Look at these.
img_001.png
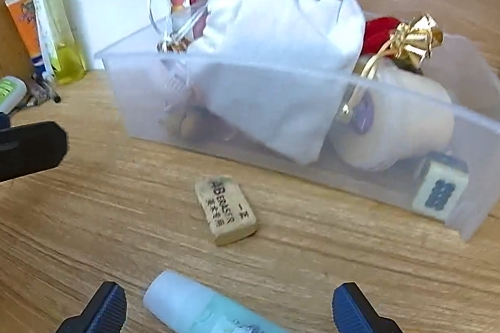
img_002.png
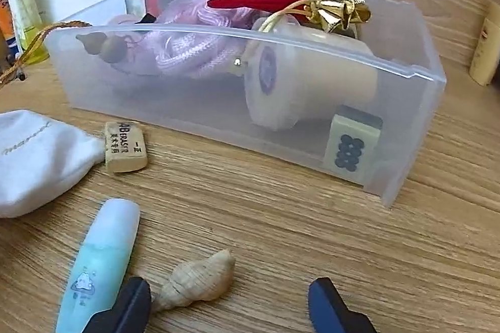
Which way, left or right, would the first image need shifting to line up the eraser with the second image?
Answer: left
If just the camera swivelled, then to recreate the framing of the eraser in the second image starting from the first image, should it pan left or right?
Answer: right
